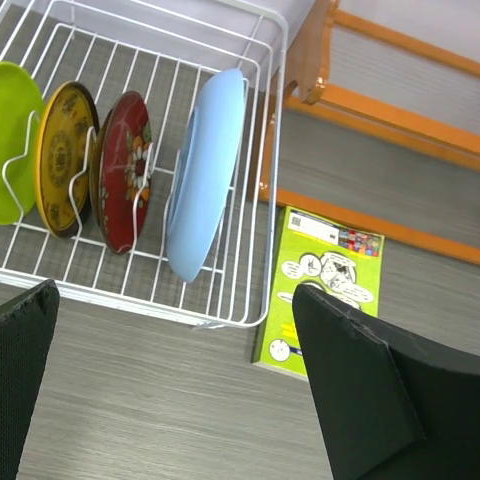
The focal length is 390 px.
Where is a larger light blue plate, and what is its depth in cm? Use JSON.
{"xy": [207, 170], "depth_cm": 28.8}
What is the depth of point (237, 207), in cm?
49.2
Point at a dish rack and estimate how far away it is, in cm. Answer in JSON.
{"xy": [158, 111], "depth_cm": 52.0}
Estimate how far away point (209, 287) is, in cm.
44.3
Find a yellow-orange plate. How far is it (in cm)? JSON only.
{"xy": [62, 161], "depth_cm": 36.7}
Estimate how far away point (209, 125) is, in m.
0.296
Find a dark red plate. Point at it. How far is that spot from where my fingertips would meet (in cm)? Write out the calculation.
Where the fingertips would meet: pixel (179, 290), depth ≈ 14.9 cm
Dark red plate: pixel (122, 170), depth ≈ 35.6 cm
Ahead = object depth − fingertip depth = 35.6 − 14.9 = 20.7 cm
Right of the fingertips ≈ -5.6 cm
Down from the fingertips ≈ -8.3 cm
Distance = √(ahead² + right² + down²) = √(20.7² + (-5.6)² + (-8.3)²) = 23.0 cm
